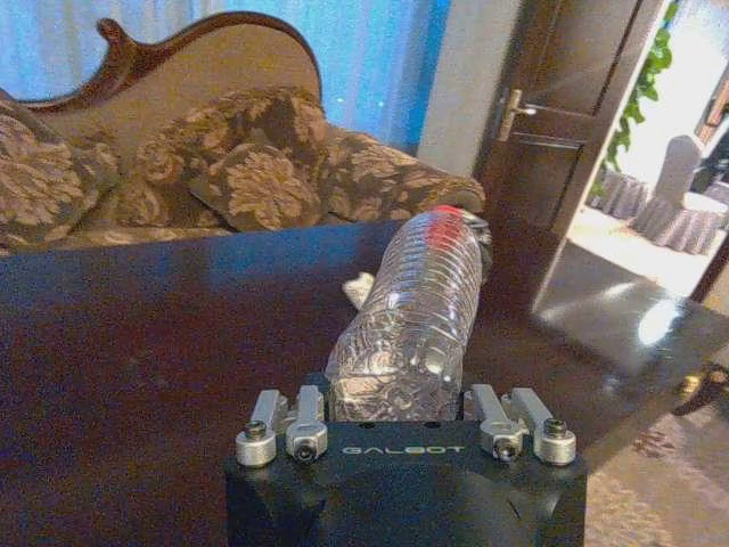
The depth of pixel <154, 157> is 55.3in.
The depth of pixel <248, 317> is 17.5in.
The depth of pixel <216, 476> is 11.2in.
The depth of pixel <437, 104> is 97.0in.
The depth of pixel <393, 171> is 59.6in.
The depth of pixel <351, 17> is 100.0in.
